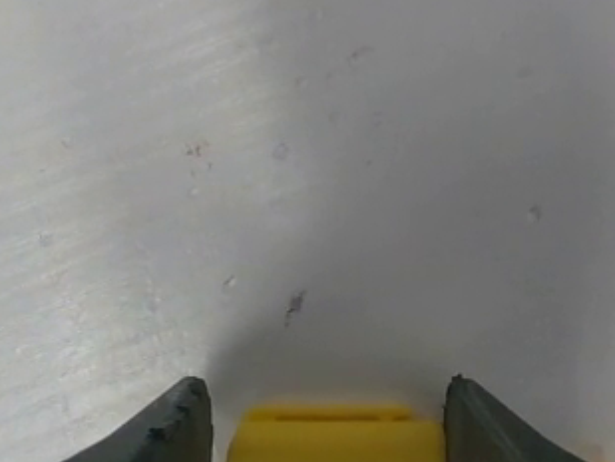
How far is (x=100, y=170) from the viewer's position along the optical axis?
0.490 feet

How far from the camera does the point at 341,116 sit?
144 mm

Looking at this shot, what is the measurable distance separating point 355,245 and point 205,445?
46 mm

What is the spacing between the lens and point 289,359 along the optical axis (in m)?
0.148

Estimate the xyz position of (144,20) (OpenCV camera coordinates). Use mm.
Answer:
(-30, -38, 146)

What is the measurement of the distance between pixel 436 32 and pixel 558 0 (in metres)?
0.022

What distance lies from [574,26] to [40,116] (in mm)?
99

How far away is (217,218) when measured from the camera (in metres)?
0.148

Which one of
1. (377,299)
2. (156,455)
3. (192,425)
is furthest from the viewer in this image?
(377,299)

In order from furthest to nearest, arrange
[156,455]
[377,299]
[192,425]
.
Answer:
1. [377,299]
2. [192,425]
3. [156,455]

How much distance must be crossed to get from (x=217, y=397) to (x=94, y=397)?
0.081ft

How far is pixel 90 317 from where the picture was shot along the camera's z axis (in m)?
0.152

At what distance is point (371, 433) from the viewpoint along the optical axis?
14.1 centimetres

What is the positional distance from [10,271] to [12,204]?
0.013 meters

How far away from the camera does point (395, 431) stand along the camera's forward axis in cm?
14.2

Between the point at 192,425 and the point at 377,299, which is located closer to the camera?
the point at 192,425

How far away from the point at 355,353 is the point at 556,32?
6.9 cm

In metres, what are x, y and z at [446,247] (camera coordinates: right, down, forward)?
(0.026, 0.003, 0.144)

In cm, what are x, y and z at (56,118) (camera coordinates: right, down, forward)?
(-4.7, -2.1, 14.9)

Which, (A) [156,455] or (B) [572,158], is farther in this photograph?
(B) [572,158]

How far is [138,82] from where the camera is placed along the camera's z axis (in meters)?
0.147

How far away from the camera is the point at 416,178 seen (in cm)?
14.4

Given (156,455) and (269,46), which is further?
(269,46)
